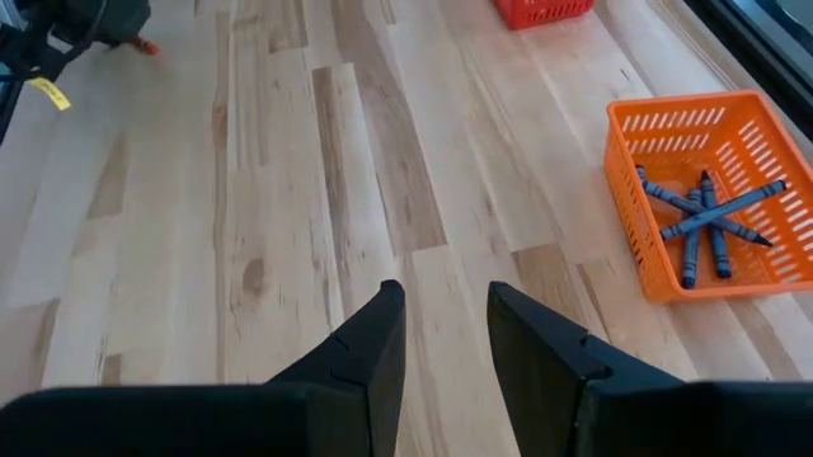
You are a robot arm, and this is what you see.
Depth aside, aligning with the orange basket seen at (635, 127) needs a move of 0.159 m right and 0.017 m up.
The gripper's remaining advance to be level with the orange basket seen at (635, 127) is 0.229 m.
